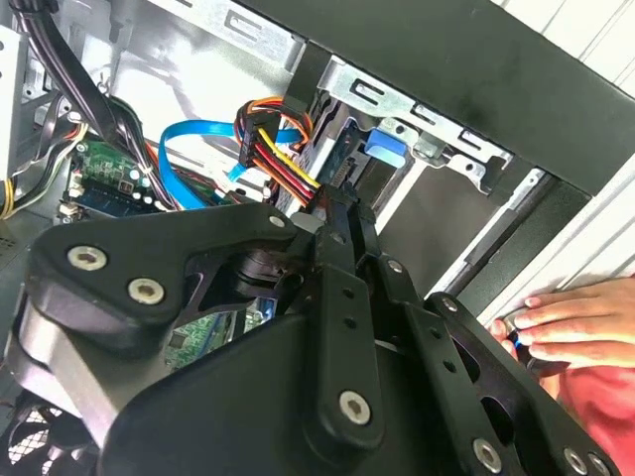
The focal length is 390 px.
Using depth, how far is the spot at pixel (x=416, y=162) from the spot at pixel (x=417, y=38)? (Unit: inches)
~2.2 inches

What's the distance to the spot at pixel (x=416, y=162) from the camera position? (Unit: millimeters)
~171 millimeters

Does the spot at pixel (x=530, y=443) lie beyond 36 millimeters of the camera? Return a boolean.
True

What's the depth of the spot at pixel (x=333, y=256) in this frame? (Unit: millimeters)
~114 millimeters

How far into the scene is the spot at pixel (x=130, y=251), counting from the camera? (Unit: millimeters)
~76 millimeters

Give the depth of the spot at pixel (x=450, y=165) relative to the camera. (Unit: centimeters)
~16.9 centimeters

